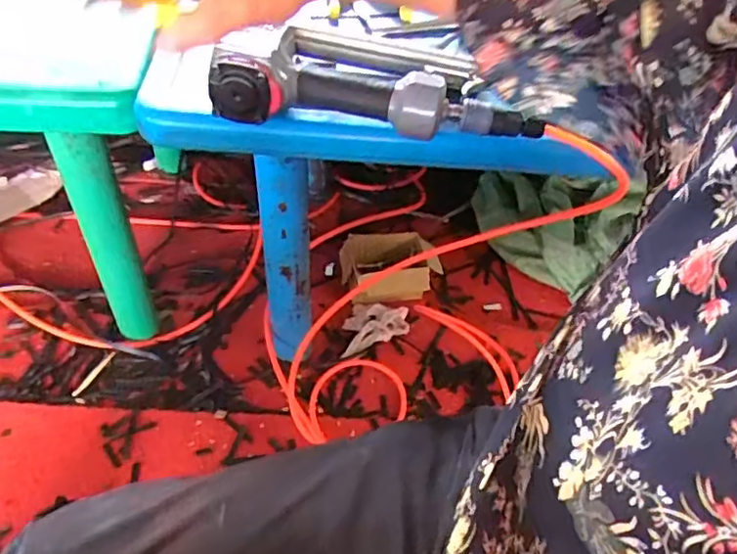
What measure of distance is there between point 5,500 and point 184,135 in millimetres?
571

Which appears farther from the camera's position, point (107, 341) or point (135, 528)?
point (107, 341)

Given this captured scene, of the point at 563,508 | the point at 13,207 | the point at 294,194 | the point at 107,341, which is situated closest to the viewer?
the point at 563,508

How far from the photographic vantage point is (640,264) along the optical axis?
0.832 ft

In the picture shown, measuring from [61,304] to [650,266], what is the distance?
39.89 inches

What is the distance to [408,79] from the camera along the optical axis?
20.73 inches

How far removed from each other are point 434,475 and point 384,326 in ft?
2.09

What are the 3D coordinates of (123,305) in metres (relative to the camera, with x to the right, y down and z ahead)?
(-0.370, 0.044, 0.933)

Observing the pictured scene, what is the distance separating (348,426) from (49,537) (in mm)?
570

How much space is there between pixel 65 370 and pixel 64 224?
352 mm

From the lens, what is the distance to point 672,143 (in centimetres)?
31.8

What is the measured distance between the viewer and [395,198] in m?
1.29

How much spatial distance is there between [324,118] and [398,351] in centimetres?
53.2

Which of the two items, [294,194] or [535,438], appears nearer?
[535,438]

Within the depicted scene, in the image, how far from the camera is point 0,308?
3.311 feet

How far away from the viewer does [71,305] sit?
3.425 ft

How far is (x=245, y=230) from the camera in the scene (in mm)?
1182

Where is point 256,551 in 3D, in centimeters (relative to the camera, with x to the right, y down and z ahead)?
(-6.6, 16.2, 36.6)

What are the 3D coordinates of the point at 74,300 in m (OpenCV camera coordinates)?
(-0.499, 0.039, 1.050)

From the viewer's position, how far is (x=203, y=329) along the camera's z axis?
1.02 metres

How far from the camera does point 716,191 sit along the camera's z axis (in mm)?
233

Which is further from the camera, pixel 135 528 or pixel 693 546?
pixel 135 528

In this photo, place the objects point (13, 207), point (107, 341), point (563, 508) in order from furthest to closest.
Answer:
point (13, 207) → point (107, 341) → point (563, 508)
